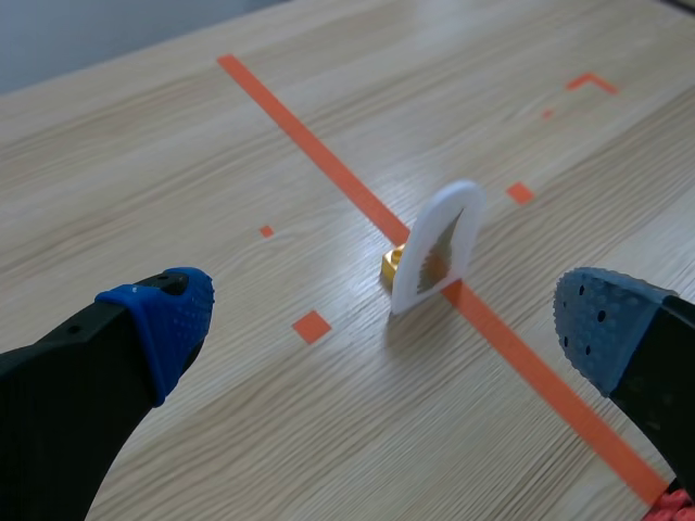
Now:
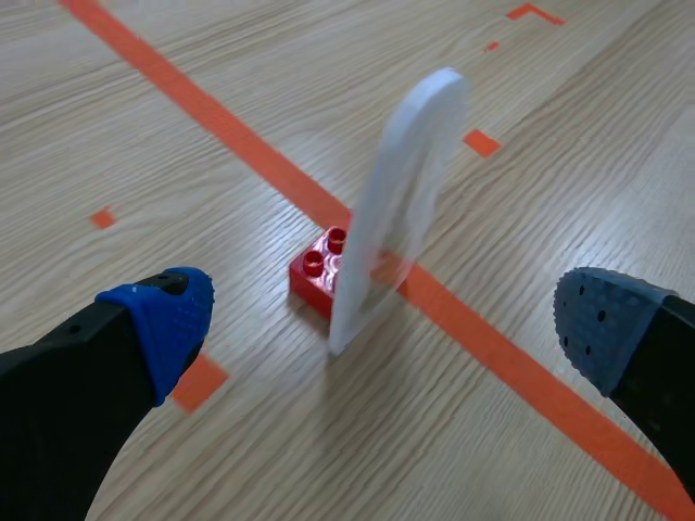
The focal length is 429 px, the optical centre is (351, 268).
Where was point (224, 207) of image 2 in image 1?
[336, 229]
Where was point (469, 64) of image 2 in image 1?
[525, 129]
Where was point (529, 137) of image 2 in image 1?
[561, 189]
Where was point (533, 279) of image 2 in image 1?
[539, 293]
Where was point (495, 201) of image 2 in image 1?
[522, 236]
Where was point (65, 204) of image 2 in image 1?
[246, 221]
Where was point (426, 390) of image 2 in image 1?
[449, 352]
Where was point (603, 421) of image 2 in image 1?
[569, 390]
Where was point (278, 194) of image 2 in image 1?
[370, 222]
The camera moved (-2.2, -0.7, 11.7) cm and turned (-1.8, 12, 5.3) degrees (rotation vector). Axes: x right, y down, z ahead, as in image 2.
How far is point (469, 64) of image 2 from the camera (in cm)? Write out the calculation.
Same point in image 1: (525, 129)
Lens distortion: small
Corrected for the turn = (525, 129) rotated by (1.8, -12, -5.3) degrees = (415, 111)
Parallax in x = 415 - 469 = -54 px
Pixels from centre = 415 - 351 = 64 px
Depth = (focal length * move right - pixels from centre * move ahead) / parallax = (429 * (-2.2) - 64 * 11.7) / (-54) = (-943.8 - 748.8) / (-54) = -1692.6 / (-54) = 31.3 cm
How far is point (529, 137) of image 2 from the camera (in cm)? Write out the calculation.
Same point in image 1: (561, 189)
Lens distortion: small
Corrected for the turn = (561, 189) rotated by (1.8, -12, -5.3) degrees = (452, 167)
Parallax in x = 452 - 529 = -77 px
Pixels from centre = 452 - 351 = 101 px
Depth = (focal length * move right - pixels from centre * move ahead) / parallax = (429 * (-2.2) - 101 * 11.7) / (-77) = (-943.8 - 1181.7) / (-77) = -2125.5 / (-77) = 27.6 cm
